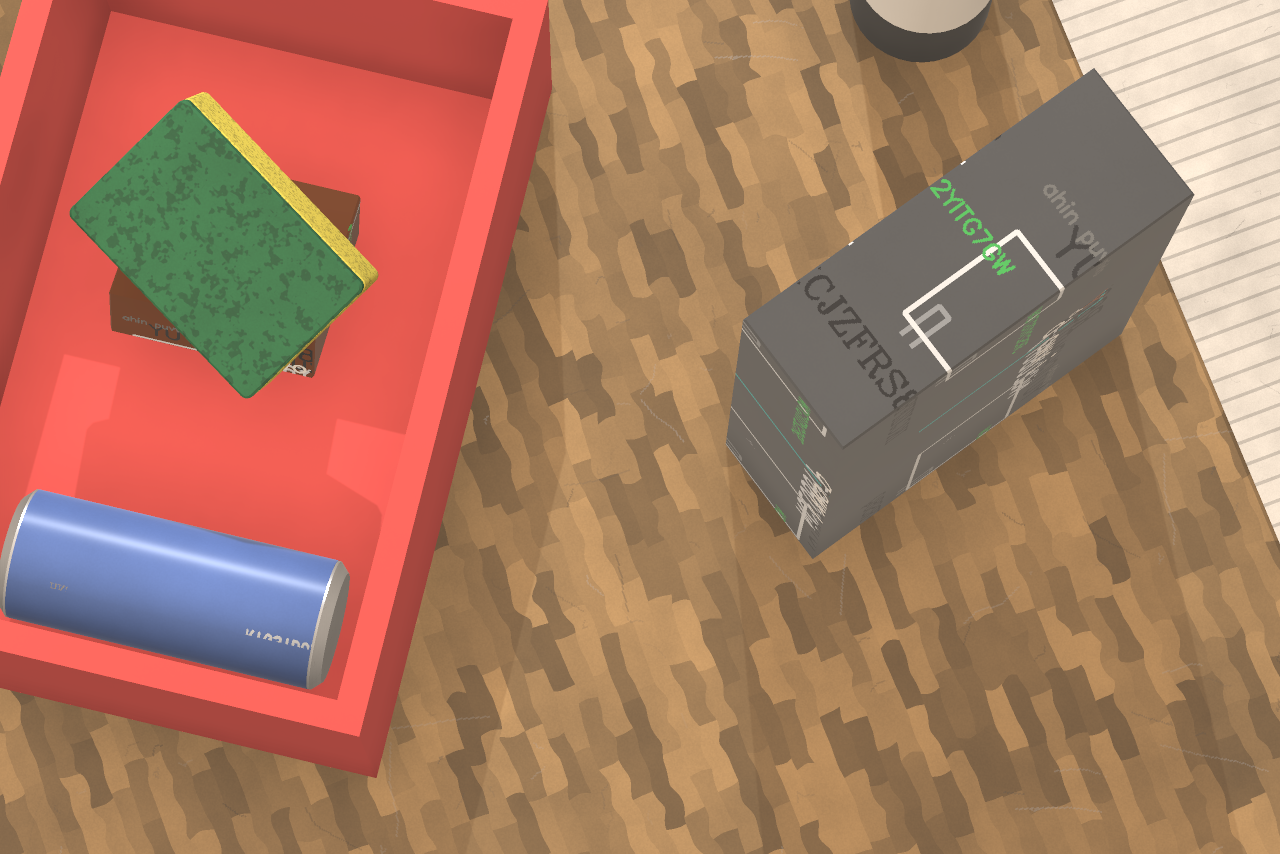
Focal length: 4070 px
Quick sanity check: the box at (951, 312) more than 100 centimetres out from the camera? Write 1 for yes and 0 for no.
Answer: 1
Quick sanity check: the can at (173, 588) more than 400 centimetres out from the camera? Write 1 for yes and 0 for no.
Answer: 0
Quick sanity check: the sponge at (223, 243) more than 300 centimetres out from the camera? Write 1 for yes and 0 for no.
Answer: 0
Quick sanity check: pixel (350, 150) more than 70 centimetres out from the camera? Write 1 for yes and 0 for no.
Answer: 1
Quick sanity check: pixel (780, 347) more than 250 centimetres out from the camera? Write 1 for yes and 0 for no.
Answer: 0
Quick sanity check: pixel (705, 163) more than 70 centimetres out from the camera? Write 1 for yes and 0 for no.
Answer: 1
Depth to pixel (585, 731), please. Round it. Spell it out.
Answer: One hundred sixty-six centimetres
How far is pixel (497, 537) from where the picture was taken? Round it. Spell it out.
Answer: One hundred sixty-seven centimetres
